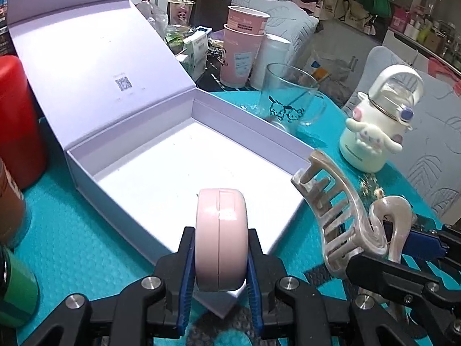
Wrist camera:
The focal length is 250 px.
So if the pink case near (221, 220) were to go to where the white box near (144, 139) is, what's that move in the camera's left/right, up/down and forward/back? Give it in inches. Left 4.0 inches; up 2.4 inches; forward 9.5 inches.
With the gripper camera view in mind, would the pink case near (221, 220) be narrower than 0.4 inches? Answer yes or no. No.
